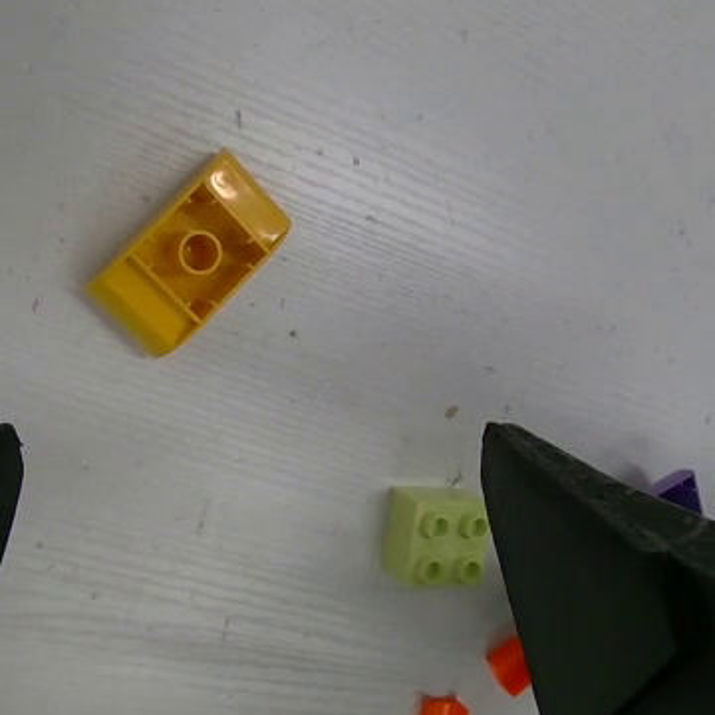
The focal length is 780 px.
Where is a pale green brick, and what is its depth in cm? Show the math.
Pixel: (435, 529)
Edge pixels: (433, 587), (437, 490)
Apparent span = √((437 − 433)² + (587 − 490)²) = 97 px
True span ≈ 3.4 cm
Distance = focal length × true span / apparent span = 780 × 3.4 / 97 = 27.3 cm
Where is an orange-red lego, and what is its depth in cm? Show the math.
Pixel: (505, 662)
Edge pixels: (501, 643), (521, 691)
Apparent span = √((521 − 501)² + (691 − 643)²) = 52 px
True span ≈ 2.1 cm
Distance = focal length × true span / apparent span = 780 × 2.1 / 52 = 31.5 cm
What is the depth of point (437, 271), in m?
0.282
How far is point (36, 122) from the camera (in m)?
0.231
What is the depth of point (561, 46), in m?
0.288
